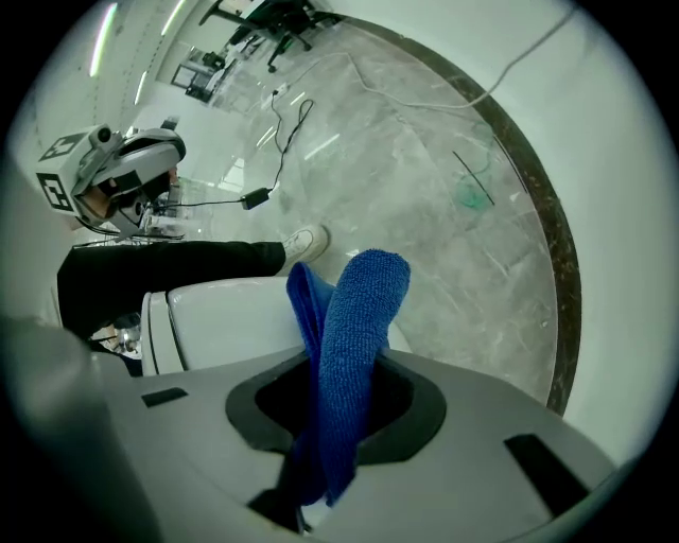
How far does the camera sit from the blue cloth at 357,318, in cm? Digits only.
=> 7.8
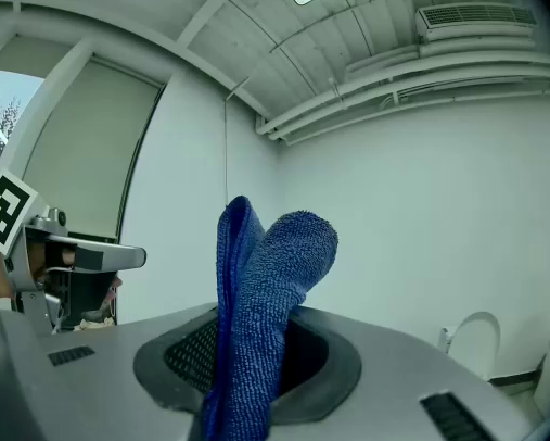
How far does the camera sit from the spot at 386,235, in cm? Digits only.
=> 133.1
